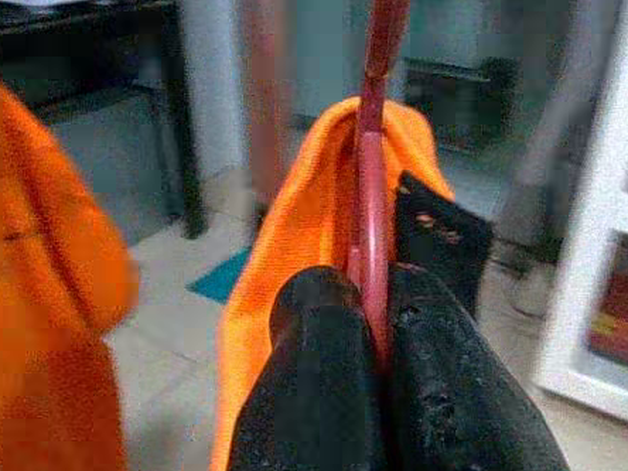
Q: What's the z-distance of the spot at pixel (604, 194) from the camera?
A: Somewhere near 87.6 cm.
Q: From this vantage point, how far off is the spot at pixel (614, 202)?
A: Depth: 87.2 cm.
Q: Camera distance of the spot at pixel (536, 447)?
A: Around 6.0 cm.
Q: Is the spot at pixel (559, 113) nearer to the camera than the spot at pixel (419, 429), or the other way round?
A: Looks like the spot at pixel (419, 429).
